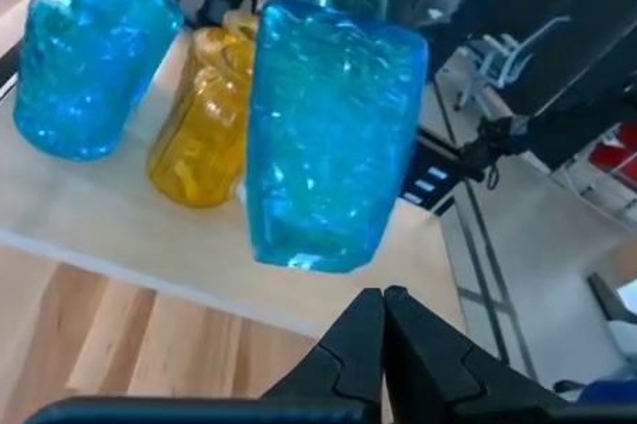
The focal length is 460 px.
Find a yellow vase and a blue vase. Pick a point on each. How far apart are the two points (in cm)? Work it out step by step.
Yellow vase: at (196, 157), depth ≈ 30.6 cm
Blue vase: at (103, 28), depth ≈ 25.9 cm
Offset across the image ≈ 7.8 cm
Depth offset = 30.6 − 25.9 = 4.7 cm
Straight-line distance = √(offset across the image² + depth offset²) = √(7.8² + 4.7²) = 9.1 cm
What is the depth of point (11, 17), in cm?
55.0
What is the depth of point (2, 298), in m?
0.360
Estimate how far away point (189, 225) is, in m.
0.321
